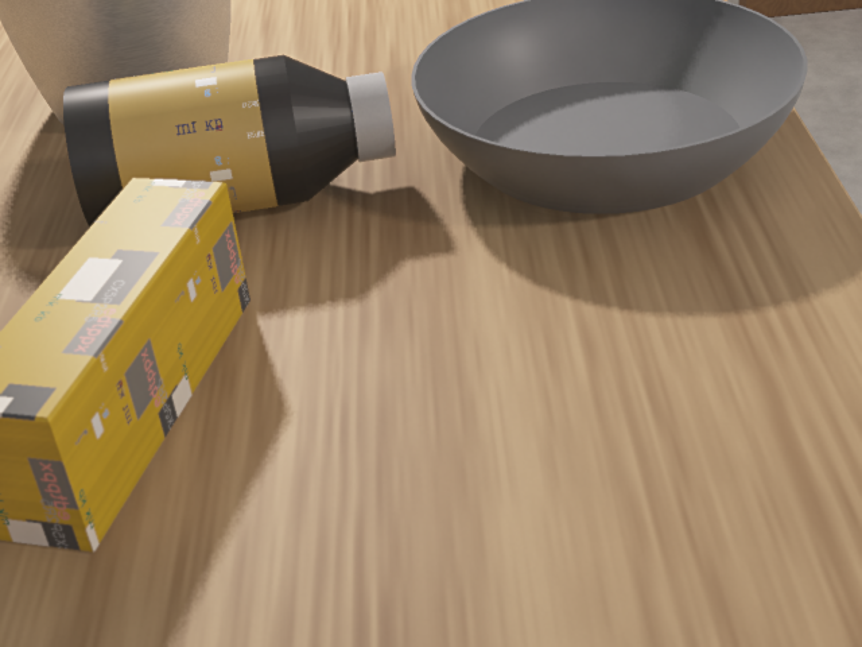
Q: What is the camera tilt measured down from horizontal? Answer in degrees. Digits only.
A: 35
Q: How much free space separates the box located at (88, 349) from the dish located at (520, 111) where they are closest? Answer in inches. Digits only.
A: 3.2
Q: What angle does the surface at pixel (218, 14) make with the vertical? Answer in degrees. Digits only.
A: 11
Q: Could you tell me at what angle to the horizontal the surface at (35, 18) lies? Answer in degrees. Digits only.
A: 83
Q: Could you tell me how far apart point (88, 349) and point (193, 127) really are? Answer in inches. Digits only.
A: 4.9
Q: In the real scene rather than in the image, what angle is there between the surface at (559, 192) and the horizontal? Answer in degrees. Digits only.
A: 55
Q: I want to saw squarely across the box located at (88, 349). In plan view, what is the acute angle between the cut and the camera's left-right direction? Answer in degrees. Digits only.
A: 18
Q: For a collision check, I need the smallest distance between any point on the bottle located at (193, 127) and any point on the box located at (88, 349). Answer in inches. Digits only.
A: 1.1
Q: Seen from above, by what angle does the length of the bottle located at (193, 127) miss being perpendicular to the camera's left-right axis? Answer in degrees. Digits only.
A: 84
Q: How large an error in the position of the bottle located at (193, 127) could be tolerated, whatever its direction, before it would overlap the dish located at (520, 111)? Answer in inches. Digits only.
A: 0.4
